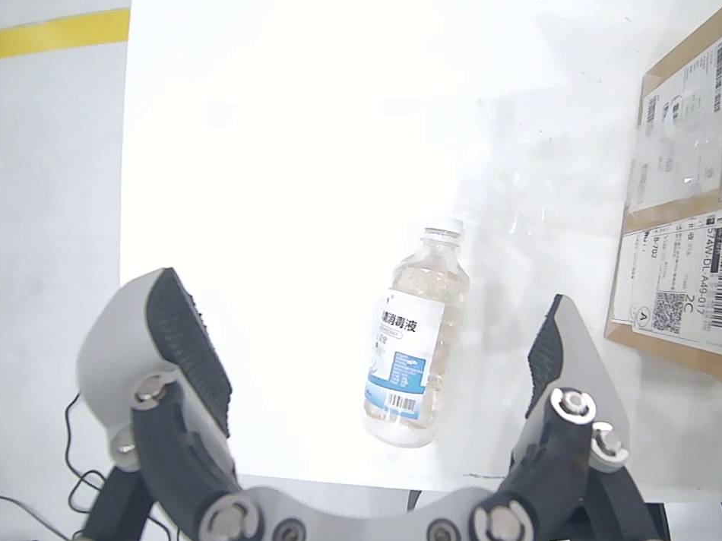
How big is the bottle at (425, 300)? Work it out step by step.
Physical size ~ 17.9 cm
Opposite edges: (392, 444), (444, 218)
Apparent size = sqrt((444 - 392)**2 + (444 - 218)**2) = 232 px
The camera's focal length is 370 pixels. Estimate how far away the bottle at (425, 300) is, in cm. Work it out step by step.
Depth = focal length * physical size / apparent size = 370 * 17.9 / 232 = 28.5 cm
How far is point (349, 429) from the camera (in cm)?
34.5
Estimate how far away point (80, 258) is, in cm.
101.0
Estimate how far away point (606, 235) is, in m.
0.317
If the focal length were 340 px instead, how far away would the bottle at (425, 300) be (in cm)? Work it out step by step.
Depth = focal length * physical size / apparent size = 340 * 17.9 / 232 = 26.2 cm
